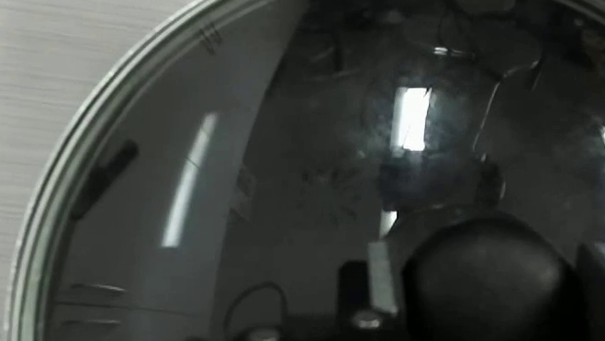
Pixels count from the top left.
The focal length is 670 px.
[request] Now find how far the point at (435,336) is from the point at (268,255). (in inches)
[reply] 3.3
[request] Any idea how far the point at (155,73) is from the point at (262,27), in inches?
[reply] 1.5
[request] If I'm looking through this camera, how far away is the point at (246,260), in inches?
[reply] 8.8
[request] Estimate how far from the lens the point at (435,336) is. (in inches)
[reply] 5.9
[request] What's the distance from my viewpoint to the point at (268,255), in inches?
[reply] 8.7
